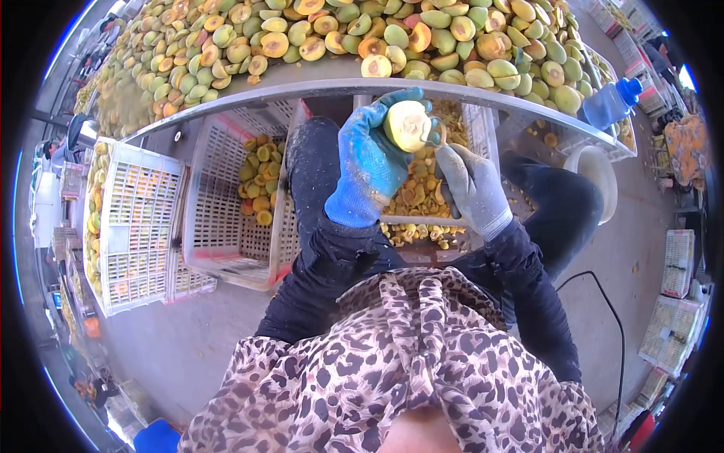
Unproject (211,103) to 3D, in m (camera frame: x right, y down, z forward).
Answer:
(-0.356, -0.273, 0.389)

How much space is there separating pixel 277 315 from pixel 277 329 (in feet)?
0.056

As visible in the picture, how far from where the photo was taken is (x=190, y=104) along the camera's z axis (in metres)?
0.413

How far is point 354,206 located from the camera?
24.3 centimetres

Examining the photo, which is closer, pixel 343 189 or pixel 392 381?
pixel 392 381

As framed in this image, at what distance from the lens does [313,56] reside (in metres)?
0.397

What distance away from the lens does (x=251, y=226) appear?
2.690ft

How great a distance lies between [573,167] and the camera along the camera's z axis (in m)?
0.487

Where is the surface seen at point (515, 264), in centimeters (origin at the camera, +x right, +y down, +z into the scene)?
(16.9, 4.7, 22.3)

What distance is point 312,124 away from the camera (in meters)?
0.388

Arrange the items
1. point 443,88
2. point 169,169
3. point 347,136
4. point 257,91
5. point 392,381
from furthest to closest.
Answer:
point 169,169
point 257,91
point 443,88
point 347,136
point 392,381

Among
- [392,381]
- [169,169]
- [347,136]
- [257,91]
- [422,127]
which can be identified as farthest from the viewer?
[169,169]

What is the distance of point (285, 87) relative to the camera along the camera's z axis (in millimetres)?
367

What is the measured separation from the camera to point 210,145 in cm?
59.4

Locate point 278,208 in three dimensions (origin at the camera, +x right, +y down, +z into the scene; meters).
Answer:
(-0.204, -0.035, 0.508)

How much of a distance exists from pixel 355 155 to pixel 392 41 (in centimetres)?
31.2

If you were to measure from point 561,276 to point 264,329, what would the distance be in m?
0.510

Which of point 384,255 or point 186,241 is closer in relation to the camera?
point 384,255

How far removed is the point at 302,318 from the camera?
10.33 inches

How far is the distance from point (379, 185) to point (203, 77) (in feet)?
1.854

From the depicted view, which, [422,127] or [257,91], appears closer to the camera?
[422,127]

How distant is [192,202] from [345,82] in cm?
55.6

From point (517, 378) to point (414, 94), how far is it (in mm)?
308
